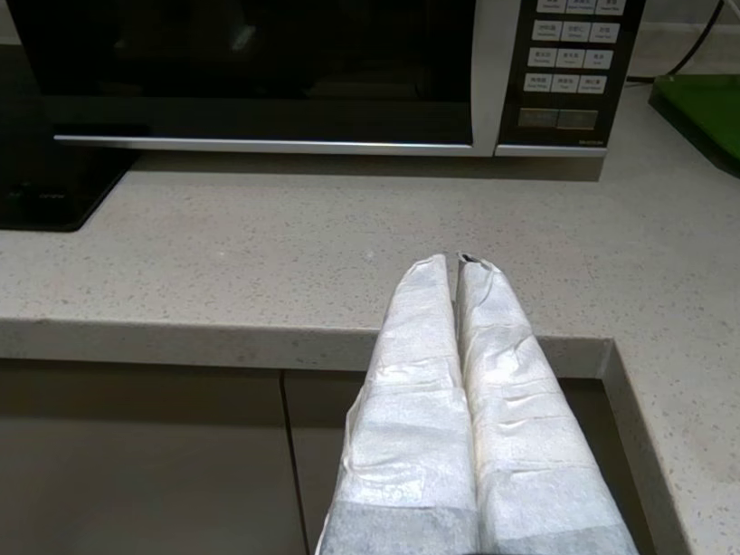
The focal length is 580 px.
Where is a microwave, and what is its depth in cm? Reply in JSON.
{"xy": [382, 68], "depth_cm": 45.7}
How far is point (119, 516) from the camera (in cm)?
58.5
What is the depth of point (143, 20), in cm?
43.8
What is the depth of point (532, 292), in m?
0.41
